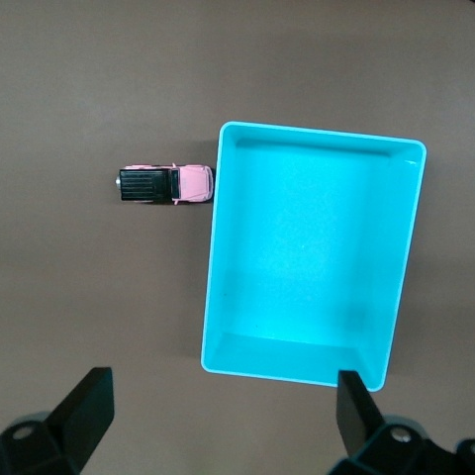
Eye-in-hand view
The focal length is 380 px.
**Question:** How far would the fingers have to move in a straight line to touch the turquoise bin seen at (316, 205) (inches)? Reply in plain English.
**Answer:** The separation between the fingertips and the turquoise bin seen at (316, 205) measures 16.4 inches.

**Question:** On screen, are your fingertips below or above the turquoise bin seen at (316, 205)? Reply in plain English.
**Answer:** The fingertips appear below the turquoise bin seen at (316, 205) in the image.

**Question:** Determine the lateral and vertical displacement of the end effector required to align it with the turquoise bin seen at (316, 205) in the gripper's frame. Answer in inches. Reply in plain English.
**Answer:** In the gripper frame, pointing the fingers straight at the turquoise bin seen at (316, 205) calls for a shift of 4.1 inches right and 2.5 inches up.

